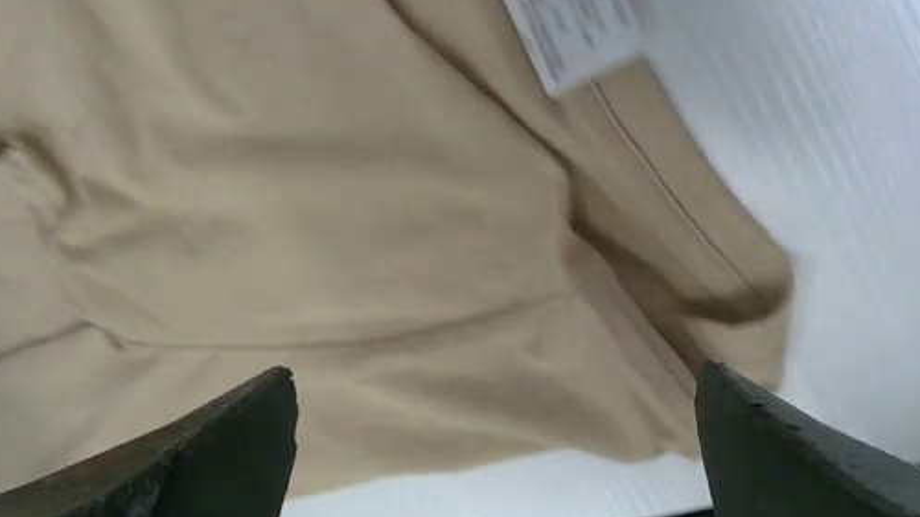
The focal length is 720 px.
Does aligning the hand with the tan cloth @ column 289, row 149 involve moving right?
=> no
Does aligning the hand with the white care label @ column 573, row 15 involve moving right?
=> yes
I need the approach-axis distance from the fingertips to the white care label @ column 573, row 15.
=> Approximately 10.1cm.
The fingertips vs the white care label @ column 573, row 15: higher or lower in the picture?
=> The fingertips are lower in the picture.
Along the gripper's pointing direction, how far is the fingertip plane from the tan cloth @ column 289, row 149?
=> 10.9cm ahead.
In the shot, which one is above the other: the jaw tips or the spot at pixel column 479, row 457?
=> The jaw tips appear above the spot at pixel column 479, row 457 in the shot.
